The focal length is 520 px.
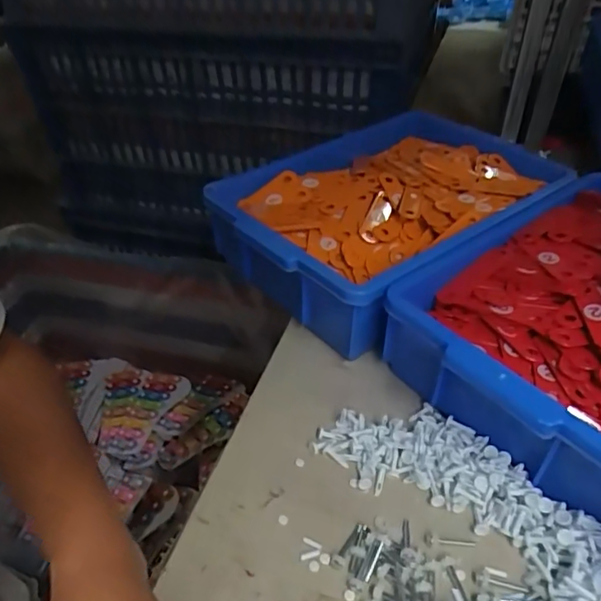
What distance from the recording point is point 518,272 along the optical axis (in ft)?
1.539

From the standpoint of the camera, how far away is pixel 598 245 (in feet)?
1.602

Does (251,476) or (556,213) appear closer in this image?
(251,476)

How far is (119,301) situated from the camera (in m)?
1.167

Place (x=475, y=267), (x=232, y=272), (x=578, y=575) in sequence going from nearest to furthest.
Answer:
(x=578, y=575) < (x=475, y=267) < (x=232, y=272)

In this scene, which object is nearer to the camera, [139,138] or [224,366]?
[139,138]

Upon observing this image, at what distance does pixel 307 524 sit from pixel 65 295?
1.020 metres

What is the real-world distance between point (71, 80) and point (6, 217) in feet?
3.236

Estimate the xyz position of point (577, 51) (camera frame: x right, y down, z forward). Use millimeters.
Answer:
(448, -402, 835)

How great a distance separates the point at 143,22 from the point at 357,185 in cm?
59.6

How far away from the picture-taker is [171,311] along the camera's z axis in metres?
1.125

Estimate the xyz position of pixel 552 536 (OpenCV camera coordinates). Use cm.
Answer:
(17.5, 16.4, 35.9)

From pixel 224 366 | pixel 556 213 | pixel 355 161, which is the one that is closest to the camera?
pixel 556 213

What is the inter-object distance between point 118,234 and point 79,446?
92.4 cm

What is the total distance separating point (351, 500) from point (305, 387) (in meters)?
0.117

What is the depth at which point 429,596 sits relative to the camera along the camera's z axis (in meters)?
0.343

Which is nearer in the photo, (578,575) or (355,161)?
(578,575)

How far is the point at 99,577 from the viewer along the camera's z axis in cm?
25.7

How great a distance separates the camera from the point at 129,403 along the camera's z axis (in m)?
1.146

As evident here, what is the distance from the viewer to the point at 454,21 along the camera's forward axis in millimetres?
1179

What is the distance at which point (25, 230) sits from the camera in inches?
45.06

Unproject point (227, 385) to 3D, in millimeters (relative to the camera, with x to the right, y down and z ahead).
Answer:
(-171, 198, 1206)

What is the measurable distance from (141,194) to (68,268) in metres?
0.233
